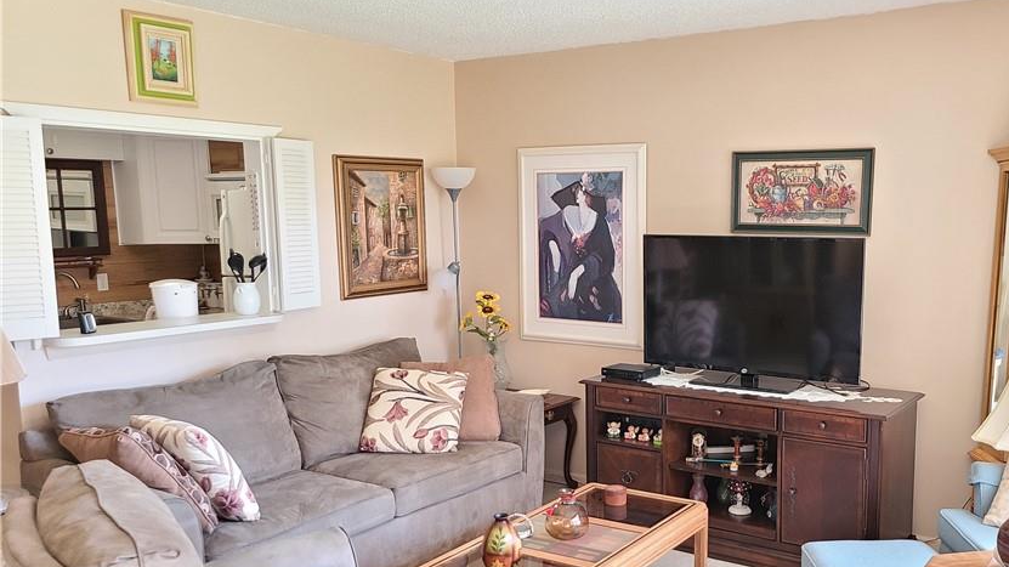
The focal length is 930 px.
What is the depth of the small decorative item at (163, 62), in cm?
404.4
